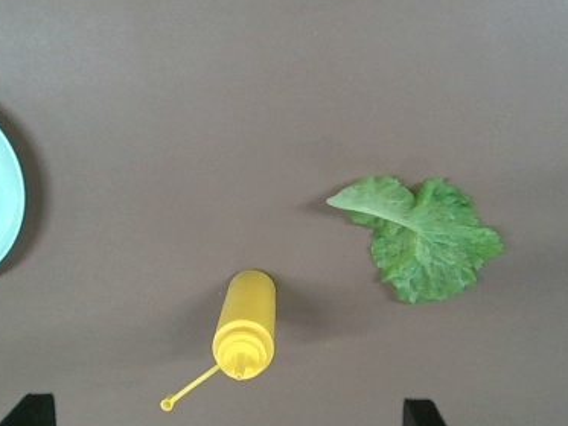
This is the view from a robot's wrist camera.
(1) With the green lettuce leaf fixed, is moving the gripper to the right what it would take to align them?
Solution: Yes.
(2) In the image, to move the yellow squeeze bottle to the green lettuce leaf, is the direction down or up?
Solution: up
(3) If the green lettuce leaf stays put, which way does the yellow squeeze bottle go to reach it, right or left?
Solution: right
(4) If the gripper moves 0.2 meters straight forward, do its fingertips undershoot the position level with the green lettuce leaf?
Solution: Yes.
